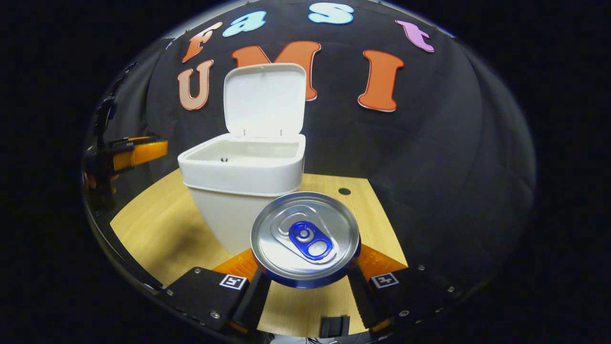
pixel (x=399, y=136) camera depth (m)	0.54
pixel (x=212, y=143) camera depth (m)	0.27
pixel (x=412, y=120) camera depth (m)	0.47
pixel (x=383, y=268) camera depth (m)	0.08
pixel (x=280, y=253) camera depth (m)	0.08
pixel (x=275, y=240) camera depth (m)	0.09
